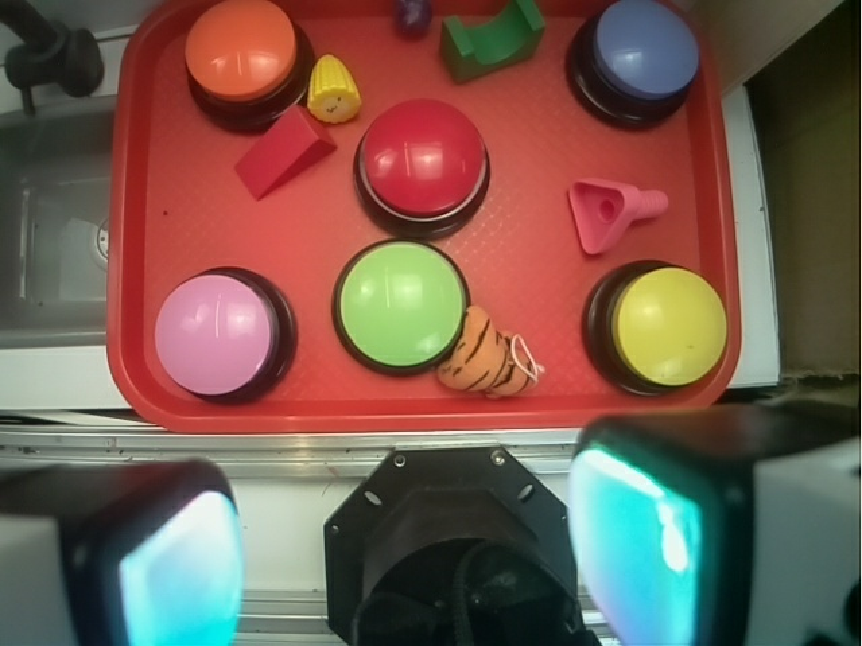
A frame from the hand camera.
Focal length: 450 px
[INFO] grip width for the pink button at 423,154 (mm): 72
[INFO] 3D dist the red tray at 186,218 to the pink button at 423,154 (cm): 16.6
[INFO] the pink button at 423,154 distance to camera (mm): 258
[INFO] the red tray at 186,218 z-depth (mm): 295
